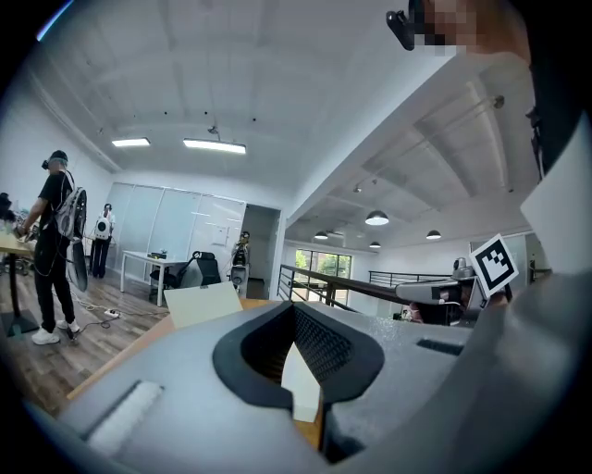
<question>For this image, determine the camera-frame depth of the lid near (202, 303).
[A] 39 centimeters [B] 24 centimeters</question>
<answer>[A] 39 centimeters</answer>
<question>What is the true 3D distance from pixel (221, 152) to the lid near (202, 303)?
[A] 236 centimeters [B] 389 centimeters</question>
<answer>[B] 389 centimeters</answer>
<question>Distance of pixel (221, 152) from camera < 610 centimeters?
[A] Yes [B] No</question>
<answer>[A] Yes</answer>
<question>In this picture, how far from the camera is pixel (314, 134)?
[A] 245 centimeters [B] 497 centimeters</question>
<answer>[A] 245 centimeters</answer>
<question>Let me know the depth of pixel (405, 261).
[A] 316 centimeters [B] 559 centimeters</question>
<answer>[B] 559 centimeters</answer>
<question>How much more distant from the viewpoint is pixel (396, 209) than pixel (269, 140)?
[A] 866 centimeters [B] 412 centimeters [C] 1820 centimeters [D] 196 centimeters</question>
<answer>[D] 196 centimeters</answer>
